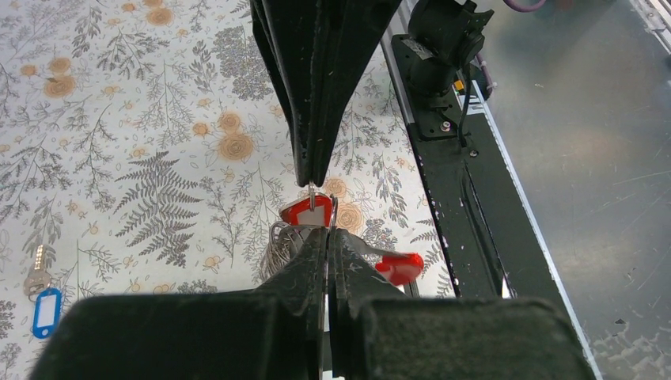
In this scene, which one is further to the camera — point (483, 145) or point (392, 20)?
point (392, 20)

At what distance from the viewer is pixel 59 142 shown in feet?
1.408

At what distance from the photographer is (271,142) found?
45.4 centimetres

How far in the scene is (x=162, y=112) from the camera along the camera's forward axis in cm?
46.0

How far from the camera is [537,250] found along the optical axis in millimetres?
414

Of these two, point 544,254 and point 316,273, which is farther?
point 544,254

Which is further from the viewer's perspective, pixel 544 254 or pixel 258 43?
pixel 544 254

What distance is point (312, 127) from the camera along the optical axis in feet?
0.423

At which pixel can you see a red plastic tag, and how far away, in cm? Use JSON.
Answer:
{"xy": [305, 213], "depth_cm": 16.1}

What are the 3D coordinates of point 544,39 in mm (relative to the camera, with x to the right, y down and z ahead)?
(360, -267, 583)

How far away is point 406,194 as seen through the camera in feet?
1.435

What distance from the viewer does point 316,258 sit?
0.103 m

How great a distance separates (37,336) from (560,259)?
579 mm

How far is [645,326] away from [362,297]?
1.584 feet

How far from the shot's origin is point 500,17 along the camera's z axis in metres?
0.596

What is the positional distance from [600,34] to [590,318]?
0.510m

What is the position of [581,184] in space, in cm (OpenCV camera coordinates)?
(33.4, -1.2, 46.1)

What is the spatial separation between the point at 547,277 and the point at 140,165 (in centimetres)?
51.5
